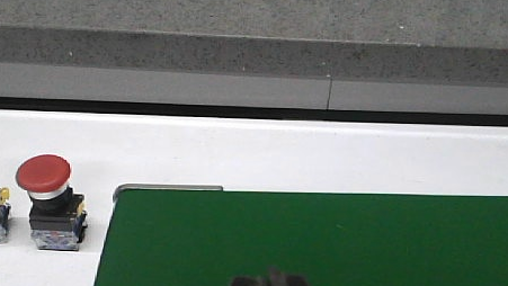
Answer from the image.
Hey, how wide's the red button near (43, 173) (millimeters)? To fit around the red button near (43, 173), the fingers should spread 37 millimeters.
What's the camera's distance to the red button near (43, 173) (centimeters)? The distance from the camera to the red button near (43, 173) is 40.7 centimeters.
